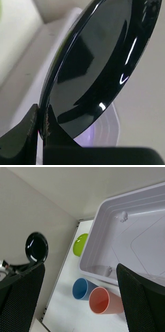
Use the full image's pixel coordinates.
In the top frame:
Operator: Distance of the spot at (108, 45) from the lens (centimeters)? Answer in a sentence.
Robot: Seen from the camera, the spot at (108, 45) lies at a depth of 19.3 centimeters.
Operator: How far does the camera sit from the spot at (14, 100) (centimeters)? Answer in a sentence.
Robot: Measured from the camera, the spot at (14, 100) is 35.5 centimeters away.
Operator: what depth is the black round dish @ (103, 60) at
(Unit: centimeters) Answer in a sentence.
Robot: From the lens, the black round dish @ (103, 60) is about 20.2 centimeters away.
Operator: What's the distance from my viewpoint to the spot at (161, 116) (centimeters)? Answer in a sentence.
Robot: The spot at (161, 116) has a depth from the camera of 80.9 centimeters.
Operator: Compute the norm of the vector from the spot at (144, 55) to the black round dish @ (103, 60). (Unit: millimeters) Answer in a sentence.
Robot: The spot at (144, 55) and the black round dish @ (103, 60) sit about 442 millimeters from each other.
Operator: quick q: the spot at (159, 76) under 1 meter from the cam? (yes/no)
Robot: yes
